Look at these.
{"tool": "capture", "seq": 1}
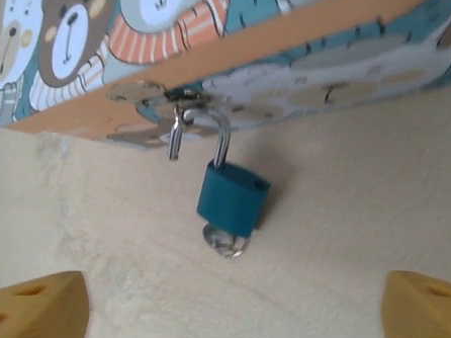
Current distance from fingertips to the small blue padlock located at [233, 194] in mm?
54 millimetres
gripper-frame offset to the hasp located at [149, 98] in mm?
left by 28 millimetres, up by 29 millimetres, forward by 52 millimetres
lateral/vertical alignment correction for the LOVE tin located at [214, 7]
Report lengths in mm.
left by 5 millimetres, up by 60 millimetres
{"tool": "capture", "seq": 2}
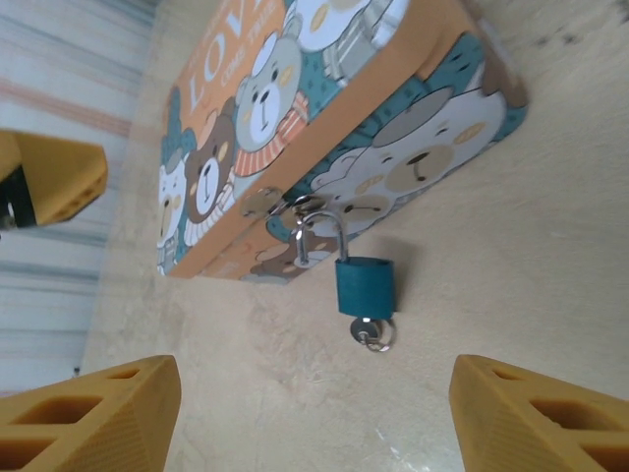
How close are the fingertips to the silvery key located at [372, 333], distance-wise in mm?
81 millimetres
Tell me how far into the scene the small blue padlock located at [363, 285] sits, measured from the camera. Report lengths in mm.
159 millimetres
